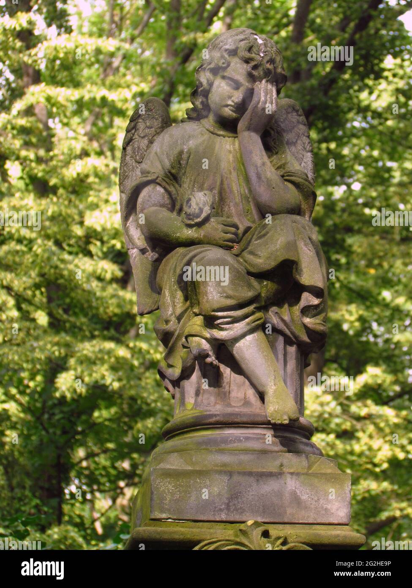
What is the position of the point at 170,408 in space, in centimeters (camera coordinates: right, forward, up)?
(-56, 1497, -176)

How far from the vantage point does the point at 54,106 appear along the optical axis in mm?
16109

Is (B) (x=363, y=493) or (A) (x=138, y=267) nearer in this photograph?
(A) (x=138, y=267)

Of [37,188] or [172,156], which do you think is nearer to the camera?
[172,156]

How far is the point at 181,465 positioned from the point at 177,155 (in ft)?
7.27

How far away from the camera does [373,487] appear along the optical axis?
54.2 feet

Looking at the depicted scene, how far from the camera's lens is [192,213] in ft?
20.2

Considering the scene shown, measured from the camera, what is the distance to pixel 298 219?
6.10 meters

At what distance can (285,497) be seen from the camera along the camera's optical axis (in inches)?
211

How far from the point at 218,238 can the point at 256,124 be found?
871 mm

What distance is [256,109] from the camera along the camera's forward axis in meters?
6.36

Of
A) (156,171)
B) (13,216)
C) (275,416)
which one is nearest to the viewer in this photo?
(275,416)

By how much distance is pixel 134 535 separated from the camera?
524cm

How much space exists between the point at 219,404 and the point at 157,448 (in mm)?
497

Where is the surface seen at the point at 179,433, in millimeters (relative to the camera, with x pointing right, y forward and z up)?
(-163, 5938, -858)

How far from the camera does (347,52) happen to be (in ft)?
53.0

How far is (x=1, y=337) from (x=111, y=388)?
1.88m

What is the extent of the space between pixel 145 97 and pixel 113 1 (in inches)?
176

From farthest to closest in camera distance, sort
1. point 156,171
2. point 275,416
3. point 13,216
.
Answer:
point 13,216, point 156,171, point 275,416

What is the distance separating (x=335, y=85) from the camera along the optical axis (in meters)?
16.7

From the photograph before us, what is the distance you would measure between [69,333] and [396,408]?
6401 mm

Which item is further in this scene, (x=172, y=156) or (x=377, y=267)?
(x=377, y=267)

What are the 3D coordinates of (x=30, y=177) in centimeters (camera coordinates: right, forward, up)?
(-293, 1614, 194)
